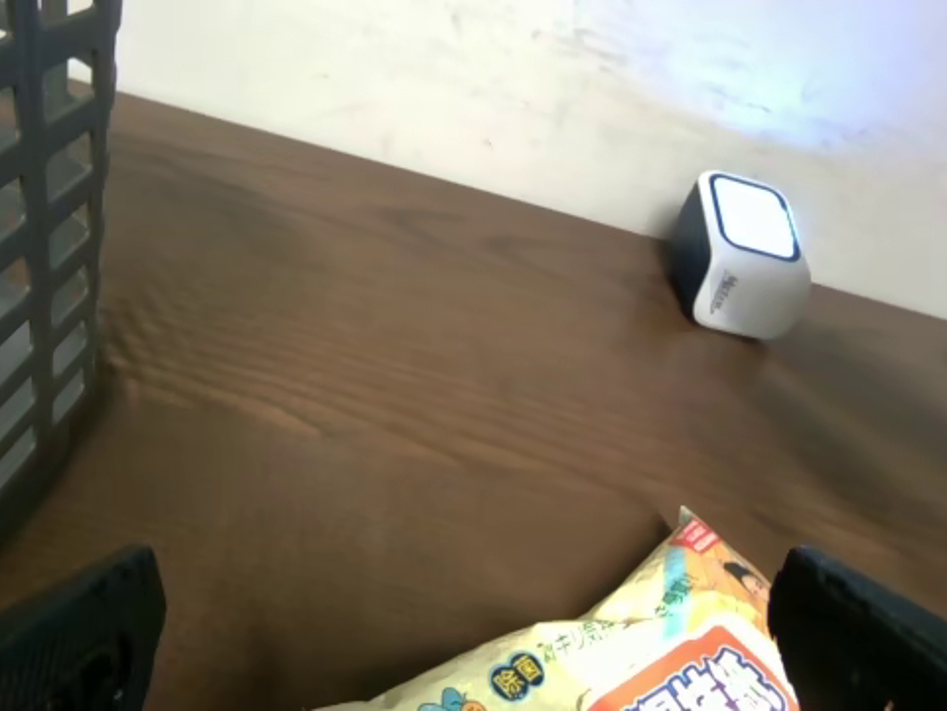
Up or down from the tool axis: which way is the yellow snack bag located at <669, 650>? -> In the gripper's own frame, pointing straight at the yellow snack bag located at <669, 650> requires the gripper to move down.
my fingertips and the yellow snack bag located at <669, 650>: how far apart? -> Around 16.2cm to the yellow snack bag located at <669, 650>.
